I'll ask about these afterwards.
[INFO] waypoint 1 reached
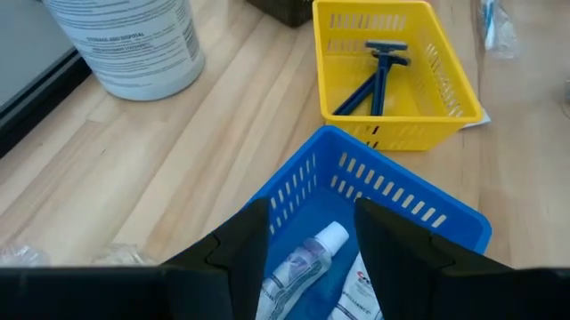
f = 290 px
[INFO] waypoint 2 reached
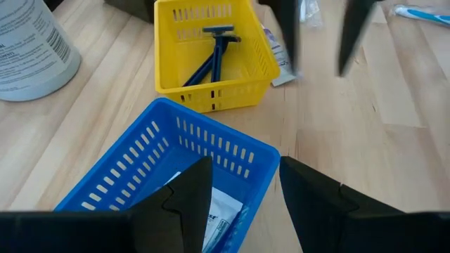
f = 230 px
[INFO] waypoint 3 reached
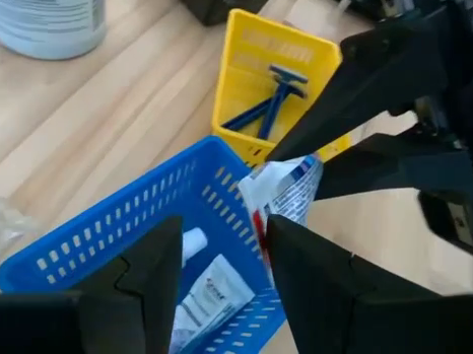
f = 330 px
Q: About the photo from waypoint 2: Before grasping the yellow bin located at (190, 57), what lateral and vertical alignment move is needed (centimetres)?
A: left by 5.9 centimetres / up by 4.1 centimetres
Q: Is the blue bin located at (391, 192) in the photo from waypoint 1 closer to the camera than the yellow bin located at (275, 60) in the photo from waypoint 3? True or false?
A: true
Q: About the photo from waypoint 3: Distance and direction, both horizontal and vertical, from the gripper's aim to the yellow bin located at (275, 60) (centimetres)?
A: right by 7.0 centimetres / up by 5.1 centimetres
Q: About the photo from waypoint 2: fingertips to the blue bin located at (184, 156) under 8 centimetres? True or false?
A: false
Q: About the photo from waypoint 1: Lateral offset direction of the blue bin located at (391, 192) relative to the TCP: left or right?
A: right
